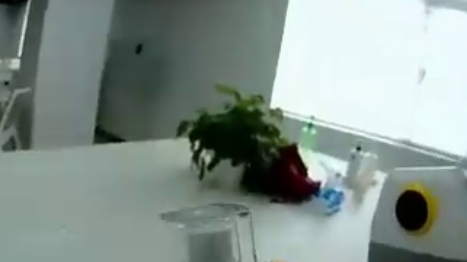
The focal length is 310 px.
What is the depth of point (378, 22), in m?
2.05
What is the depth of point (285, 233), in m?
0.82
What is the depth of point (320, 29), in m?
2.35
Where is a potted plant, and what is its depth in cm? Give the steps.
Position in the image: (239, 134)
Edge pixels: (198, 173), (282, 132)
Apparent size = √((282 − 198)² + (173 − 132)²) = 93 px
Real size ≈ 33.1 cm
Depth = focal length × real size / apparent size = 310 × 33.1 / 93 = 110.3 cm
